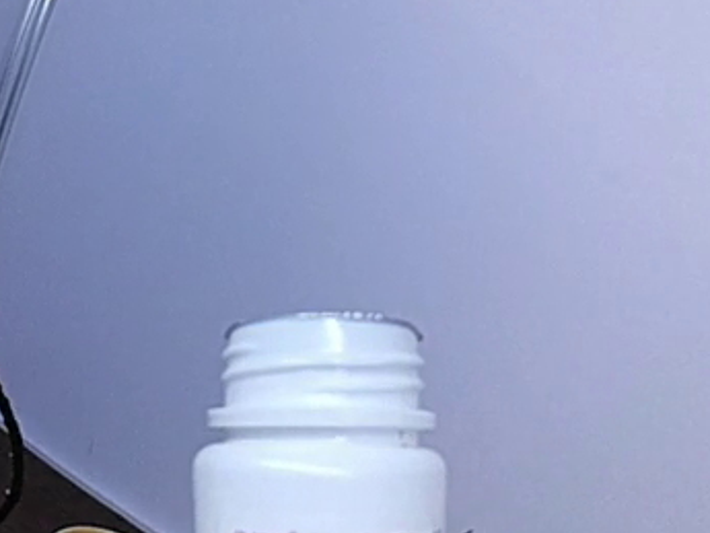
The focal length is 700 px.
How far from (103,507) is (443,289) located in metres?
0.46

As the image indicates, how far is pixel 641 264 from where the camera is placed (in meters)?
0.61

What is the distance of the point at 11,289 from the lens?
0.85 metres

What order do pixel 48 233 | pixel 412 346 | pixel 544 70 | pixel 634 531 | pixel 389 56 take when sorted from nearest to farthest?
1. pixel 412 346
2. pixel 634 531
3. pixel 544 70
4. pixel 389 56
5. pixel 48 233

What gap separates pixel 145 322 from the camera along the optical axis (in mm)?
775

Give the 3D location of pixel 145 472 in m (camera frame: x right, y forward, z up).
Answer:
(-0.239, 0.762, -0.241)

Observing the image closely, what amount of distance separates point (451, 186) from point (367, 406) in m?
0.61

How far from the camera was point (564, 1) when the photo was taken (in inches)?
25.26

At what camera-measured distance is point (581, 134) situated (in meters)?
0.63

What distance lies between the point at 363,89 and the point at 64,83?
41.8cm

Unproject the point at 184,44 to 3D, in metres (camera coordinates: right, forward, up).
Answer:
(-0.202, 0.785, 0.263)

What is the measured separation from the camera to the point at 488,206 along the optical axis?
0.66 metres

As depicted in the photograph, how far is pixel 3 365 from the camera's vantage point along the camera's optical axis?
85.1 centimetres

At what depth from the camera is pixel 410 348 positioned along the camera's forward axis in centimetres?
8.3

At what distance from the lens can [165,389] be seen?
0.76 meters

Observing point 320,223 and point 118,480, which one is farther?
point 118,480

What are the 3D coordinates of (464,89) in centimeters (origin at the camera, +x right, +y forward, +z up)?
(10.9, 67.2, 17.4)

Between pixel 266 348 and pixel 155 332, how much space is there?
72.6 cm

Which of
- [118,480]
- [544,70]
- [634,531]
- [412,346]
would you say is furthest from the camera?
[118,480]

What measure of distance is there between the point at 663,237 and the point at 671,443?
0.620 feet

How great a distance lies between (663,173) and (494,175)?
163 mm

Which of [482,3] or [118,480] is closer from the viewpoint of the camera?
[482,3]

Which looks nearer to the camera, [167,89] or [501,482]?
[501,482]
